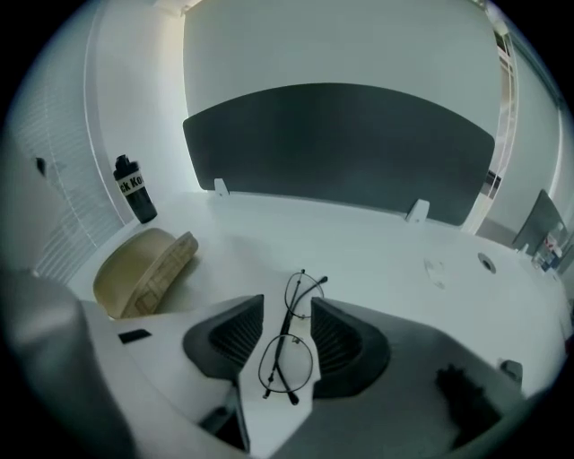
Can you tell how far point (347, 301) is from the camera?
A: 9.7cm B: 14.1cm
B
Can you see whether point (361, 297) or point (372, 254) is farther from the camera?
A: point (361, 297) B: point (372, 254)
B
Depth of point (291, 212) from the viewer?
A: 106.8cm B: 56.3cm C: 29.7cm
C
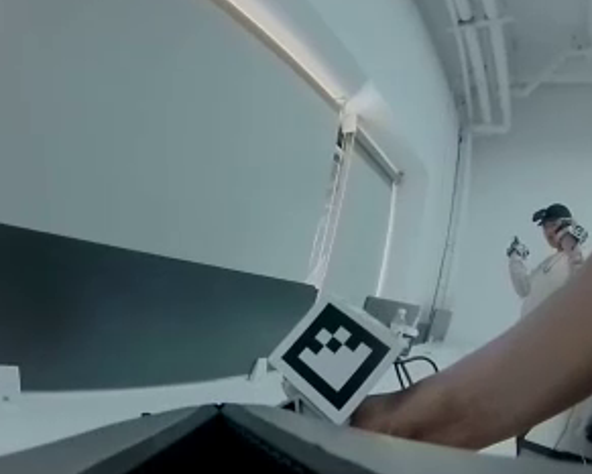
Can you tell how far point (389, 43) is from the camera?
A: 90.4cm B: 61.5cm C: 132.7cm
C
Can you see whether point (371, 125) or point (147, 25) is farther from the camera?
A: point (147, 25) B: point (371, 125)
B
Depth of point (334, 308) from the viewer?
A: 45.0cm B: 98.9cm C: 9.3cm D: 20.5cm
D
